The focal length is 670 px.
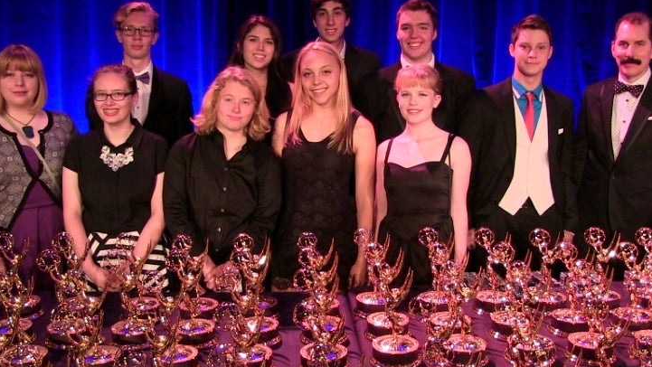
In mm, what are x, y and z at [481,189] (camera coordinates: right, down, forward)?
(802, 30, 3455)

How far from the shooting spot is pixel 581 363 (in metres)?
1.76

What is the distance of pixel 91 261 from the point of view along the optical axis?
109 inches

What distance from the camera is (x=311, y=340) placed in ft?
6.21

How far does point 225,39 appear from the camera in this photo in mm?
4887

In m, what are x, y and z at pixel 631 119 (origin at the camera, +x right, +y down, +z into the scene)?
(1.62, -0.34, 3.55)

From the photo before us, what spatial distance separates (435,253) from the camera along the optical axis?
2.22 meters

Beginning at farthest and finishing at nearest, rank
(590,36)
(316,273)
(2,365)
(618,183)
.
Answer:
(590,36) → (618,183) → (316,273) → (2,365)

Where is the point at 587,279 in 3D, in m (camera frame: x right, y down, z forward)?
(0.76, 0.28, 1.94)

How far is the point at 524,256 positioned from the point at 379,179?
0.98m

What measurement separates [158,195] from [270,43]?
3.41 feet

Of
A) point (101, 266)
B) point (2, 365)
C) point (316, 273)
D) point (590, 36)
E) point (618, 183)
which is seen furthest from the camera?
point (590, 36)

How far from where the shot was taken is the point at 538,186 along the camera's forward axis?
3.37m

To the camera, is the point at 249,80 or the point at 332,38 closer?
the point at 249,80

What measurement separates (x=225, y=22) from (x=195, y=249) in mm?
2539

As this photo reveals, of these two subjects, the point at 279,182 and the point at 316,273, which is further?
the point at 279,182

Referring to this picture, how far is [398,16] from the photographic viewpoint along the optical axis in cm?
371

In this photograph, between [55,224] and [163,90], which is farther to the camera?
[163,90]

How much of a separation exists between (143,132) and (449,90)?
166cm

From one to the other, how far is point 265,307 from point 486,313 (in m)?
0.70

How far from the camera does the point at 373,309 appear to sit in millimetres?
2106

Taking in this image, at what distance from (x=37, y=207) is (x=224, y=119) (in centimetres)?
97

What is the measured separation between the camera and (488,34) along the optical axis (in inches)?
200
